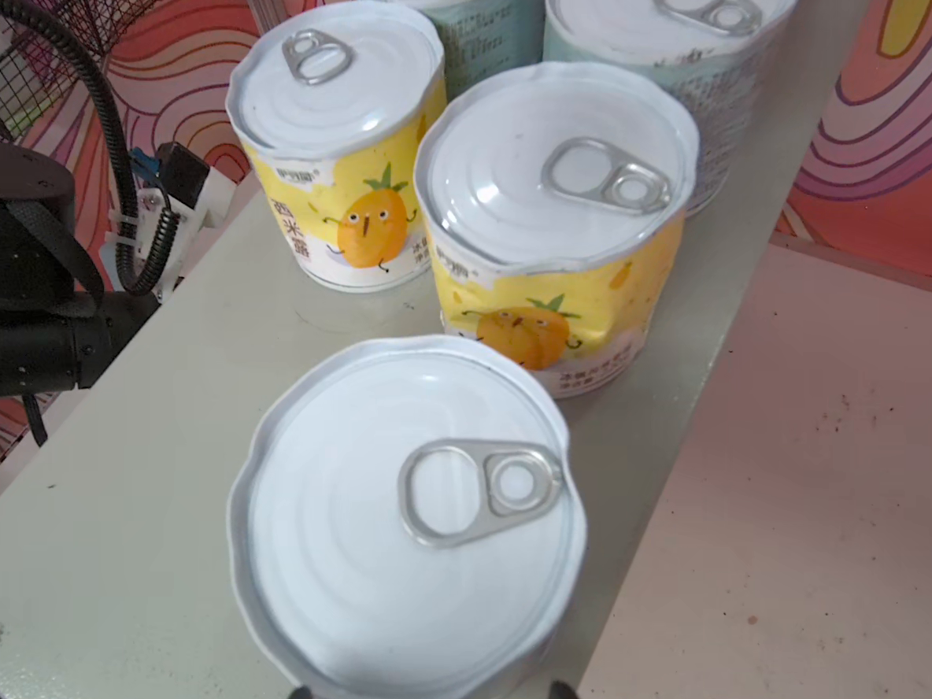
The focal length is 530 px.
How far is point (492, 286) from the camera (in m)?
0.142
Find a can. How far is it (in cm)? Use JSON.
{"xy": [406, 527], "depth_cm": 10.6}
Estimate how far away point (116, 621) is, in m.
0.175
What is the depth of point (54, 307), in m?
0.287
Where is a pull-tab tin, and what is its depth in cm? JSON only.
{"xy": [501, 458], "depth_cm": 10.8}
